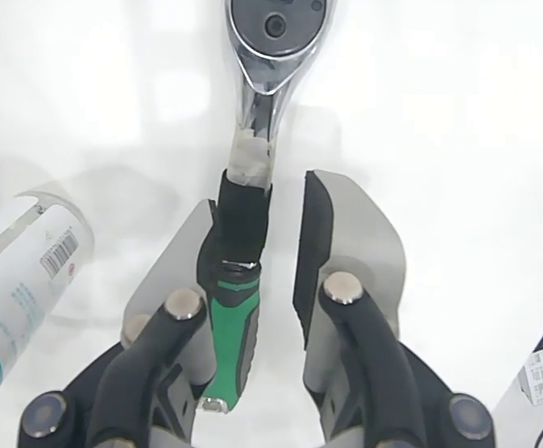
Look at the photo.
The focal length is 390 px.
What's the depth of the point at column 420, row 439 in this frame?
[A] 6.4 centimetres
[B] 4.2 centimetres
[A] 6.4 centimetres
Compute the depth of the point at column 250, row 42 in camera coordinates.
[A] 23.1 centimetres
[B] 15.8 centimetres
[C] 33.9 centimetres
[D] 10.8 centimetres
[D] 10.8 centimetres
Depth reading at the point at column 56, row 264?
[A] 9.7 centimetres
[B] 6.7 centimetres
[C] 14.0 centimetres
[C] 14.0 centimetres
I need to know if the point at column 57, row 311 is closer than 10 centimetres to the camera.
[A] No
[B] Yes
[A] No
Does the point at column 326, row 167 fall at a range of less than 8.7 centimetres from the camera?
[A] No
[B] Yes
[A] No
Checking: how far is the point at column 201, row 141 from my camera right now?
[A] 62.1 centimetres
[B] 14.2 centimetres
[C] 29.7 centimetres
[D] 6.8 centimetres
[B] 14.2 centimetres
